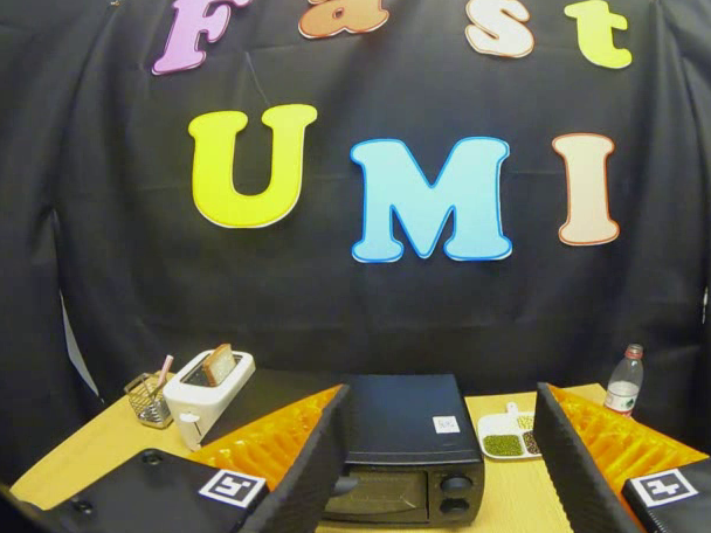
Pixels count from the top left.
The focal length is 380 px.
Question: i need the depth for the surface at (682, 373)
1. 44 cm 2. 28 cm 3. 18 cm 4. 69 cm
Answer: 4.

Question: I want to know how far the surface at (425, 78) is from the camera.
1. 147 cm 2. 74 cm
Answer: 2.

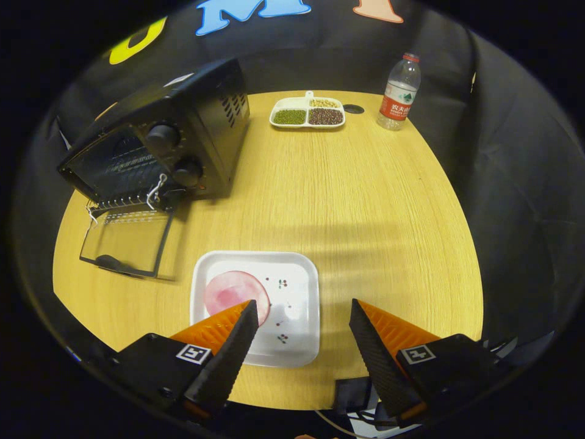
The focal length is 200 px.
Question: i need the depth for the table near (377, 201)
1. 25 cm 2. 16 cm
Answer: 1.

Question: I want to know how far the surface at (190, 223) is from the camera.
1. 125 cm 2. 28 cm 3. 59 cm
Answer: 2.

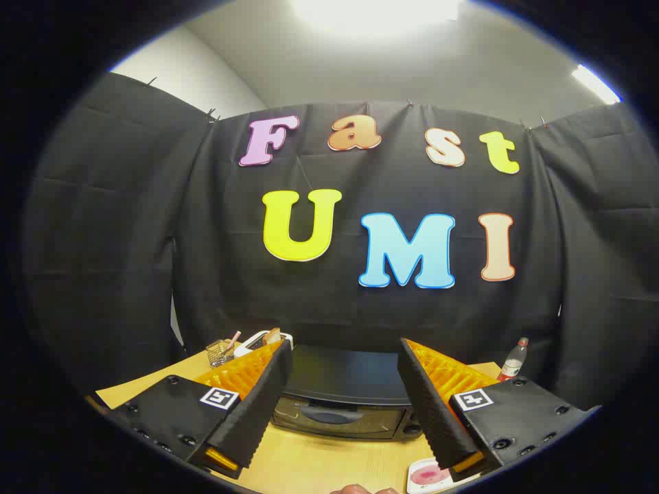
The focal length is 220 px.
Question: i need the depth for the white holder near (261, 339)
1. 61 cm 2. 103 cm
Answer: 1.

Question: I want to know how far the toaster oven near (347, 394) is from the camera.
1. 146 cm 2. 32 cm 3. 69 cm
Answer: 2.

